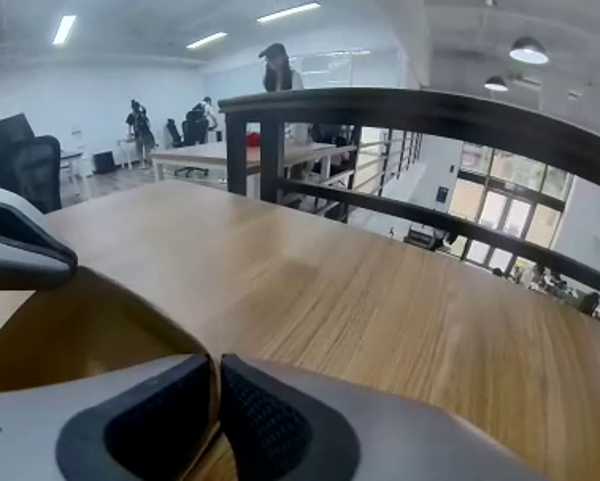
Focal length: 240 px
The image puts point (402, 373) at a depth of 21.3 cm.
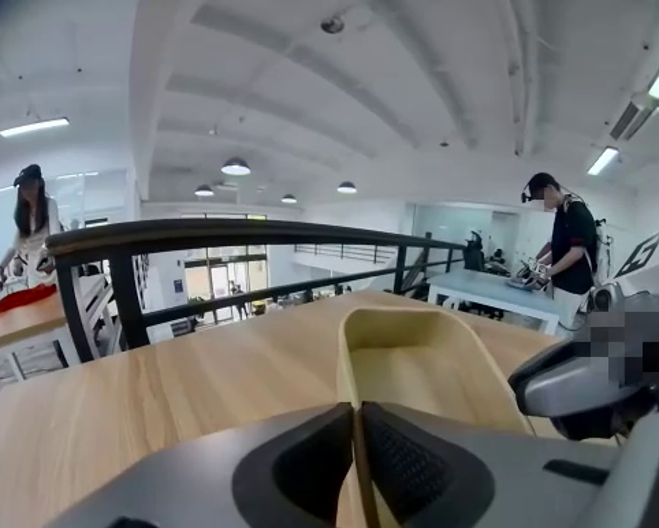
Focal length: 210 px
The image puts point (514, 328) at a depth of 47.7 cm.
